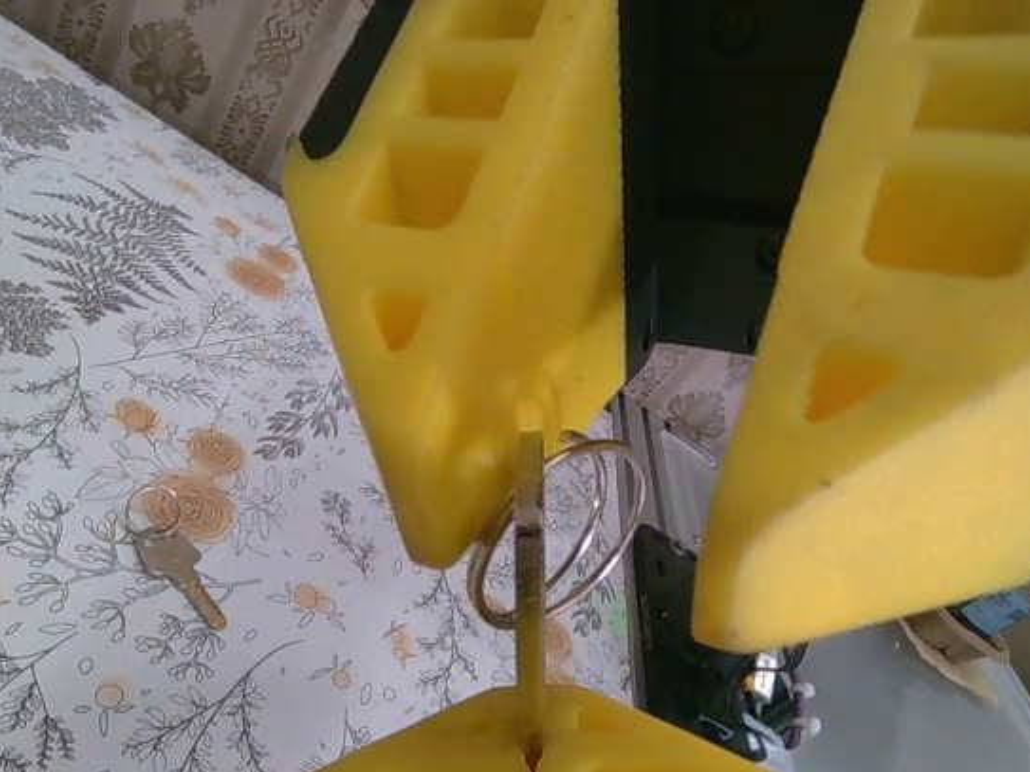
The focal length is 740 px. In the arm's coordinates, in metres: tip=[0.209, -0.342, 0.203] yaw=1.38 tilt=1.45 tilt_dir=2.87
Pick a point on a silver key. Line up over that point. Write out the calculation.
Silver key: pixel (167, 554)
Spot straight below the gripper: below the picture
Offset right in the picture ≈ -0.058 m
Offset up in the picture ≈ 0.168 m
Picture right, in the arm's axes = (cos(yaw), sin(yaw)) = (cos(1.38), sin(1.38)) = (0.190, 0.982)
Picture up, in the arm's axes = (-sin(yaw), cos(yaw)) = (-0.982, 0.190)
Move = offset right × picture right + offset up × picture up = -0.058 × (0.190, 0.982) + 0.168 × (-0.982, 0.190) = (-0.176, -0.025) m
Target = tip + move = (0.209, -0.342) + (-0.176, -0.025) = (0.033, -0.367) m
Distance to move = √((-0.176)² + (-0.025)²) = 0.178 m
Lined up before moving (within 0.02 m)? 0.178 ≥ 0.02, so no
